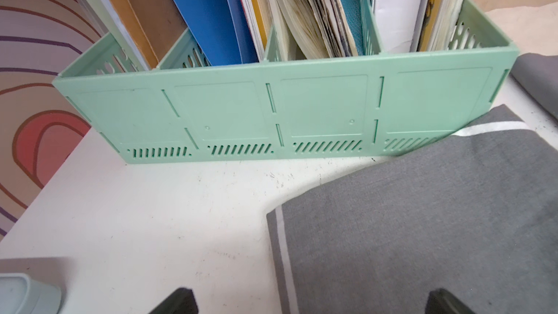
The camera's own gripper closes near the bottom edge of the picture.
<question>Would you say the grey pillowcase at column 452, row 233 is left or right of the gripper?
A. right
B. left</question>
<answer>A.</answer>
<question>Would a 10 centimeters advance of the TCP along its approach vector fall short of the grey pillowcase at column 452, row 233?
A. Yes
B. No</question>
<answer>B.</answer>
